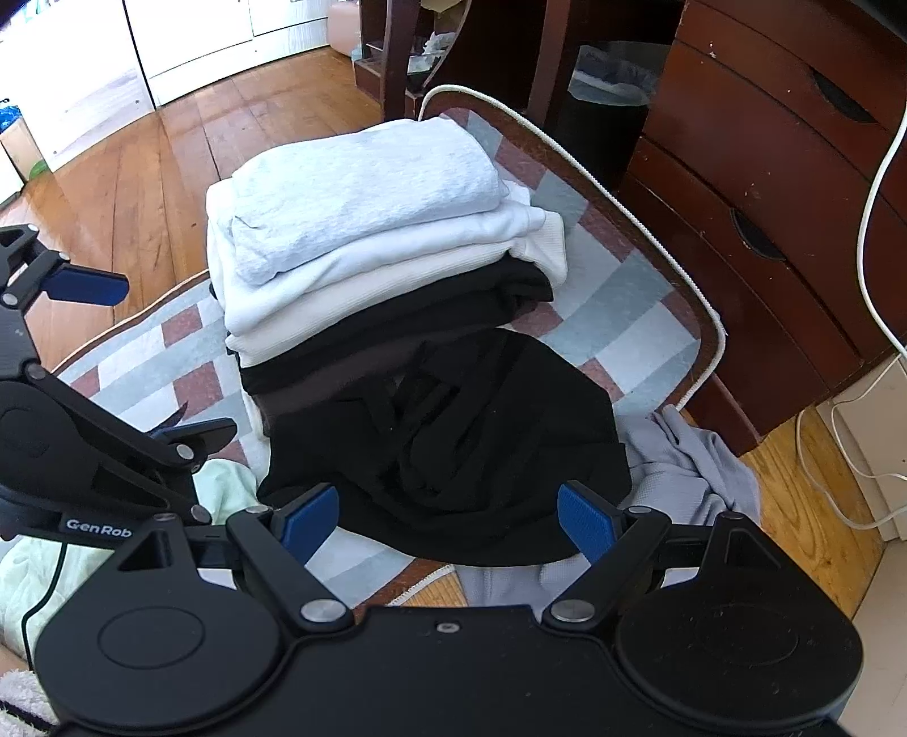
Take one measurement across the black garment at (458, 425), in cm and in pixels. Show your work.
Actual size ~ 24.3 cm
Edges: (430, 558), (478, 332)
Size in pixels = sqrt((478 - 430)**2 + (558 - 332)**2) = 231 px
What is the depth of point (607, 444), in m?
0.405
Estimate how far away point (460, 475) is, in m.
0.371
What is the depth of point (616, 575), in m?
0.063
